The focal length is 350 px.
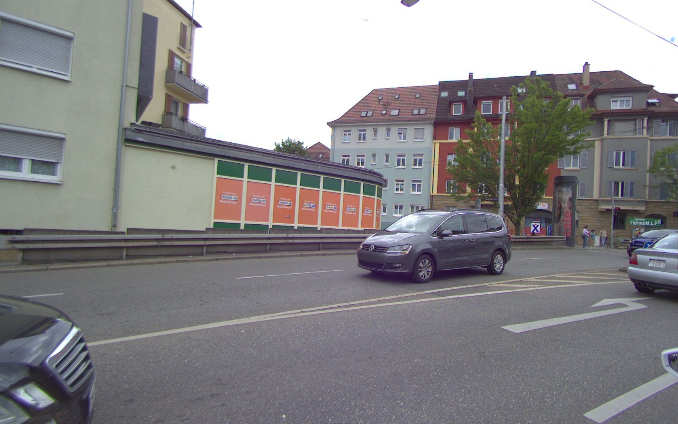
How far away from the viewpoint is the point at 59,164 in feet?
33.4

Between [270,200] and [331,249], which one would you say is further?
[270,200]

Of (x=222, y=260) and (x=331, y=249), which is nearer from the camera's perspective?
(x=222, y=260)

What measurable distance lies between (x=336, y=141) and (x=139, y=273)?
141 feet

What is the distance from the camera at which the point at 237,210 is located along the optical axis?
13.3 metres

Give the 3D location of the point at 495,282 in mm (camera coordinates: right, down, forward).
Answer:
(3374, 1438, 7619)

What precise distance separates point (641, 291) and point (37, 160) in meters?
15.7

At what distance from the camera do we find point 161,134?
37.8 ft

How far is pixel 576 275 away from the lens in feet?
29.9

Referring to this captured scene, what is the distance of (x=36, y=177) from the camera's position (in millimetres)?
9796

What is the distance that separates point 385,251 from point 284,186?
7259 mm

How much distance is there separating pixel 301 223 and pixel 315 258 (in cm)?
438

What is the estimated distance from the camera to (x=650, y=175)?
124 feet

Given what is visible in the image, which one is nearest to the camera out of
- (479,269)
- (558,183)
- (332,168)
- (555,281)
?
(555,281)

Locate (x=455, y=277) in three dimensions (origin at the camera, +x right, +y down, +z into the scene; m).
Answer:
(2.72, 1.44, 8.33)

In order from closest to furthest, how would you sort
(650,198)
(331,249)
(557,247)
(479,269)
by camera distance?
(479,269)
(331,249)
(557,247)
(650,198)

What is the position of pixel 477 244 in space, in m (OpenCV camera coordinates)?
(3.54, 0.75, 9.04)

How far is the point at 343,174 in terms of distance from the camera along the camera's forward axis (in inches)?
643

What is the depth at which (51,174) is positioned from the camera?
1012cm

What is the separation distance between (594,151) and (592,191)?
4503 mm

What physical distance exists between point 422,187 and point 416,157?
12.8 feet

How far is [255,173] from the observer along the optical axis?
13731mm

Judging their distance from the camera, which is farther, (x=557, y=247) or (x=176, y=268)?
(x=557, y=247)
